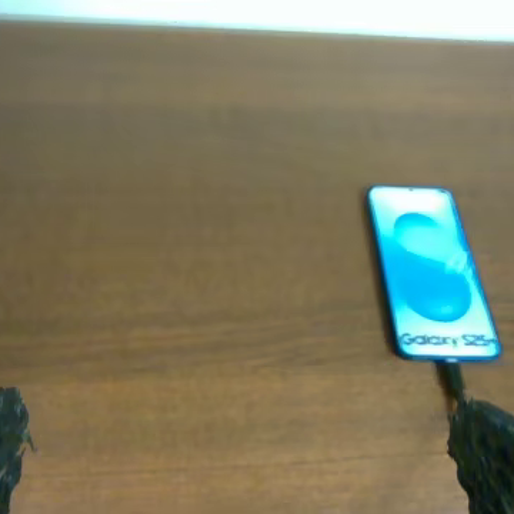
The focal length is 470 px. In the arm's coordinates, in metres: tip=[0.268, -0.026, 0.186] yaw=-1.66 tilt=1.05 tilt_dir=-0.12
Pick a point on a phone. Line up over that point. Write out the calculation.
Phone: at (441, 323)
Spot straight below the gripper: (219, 513)
Offset right in the picture ~ 0.156 m
Offset up in the picture ~ 0.124 m
Picture right, in the arm's axes = (cos(yaw), sin(yaw)) = (cos(-1.66), sin(-1.66)) = (-0.089, -0.996)
Picture up, in the arm's axes = (-sin(yaw), cos(yaw)) = (0.996, -0.089)
Move = offset right * picture right + offset up * picture up = 0.156 * (-0.089, -0.996) + 0.124 * (0.996, -0.089) = (0.110, -0.166) m
New position = tip + move = (0.268, -0.026) + (0.110, -0.166) = (0.378, -0.192) m
Distance to move = sqrt(0.110**2 + (-0.166)**2) = 0.199 m
Lined up before the move (within 0.02 m)? 0.199 >= 0.02, so no
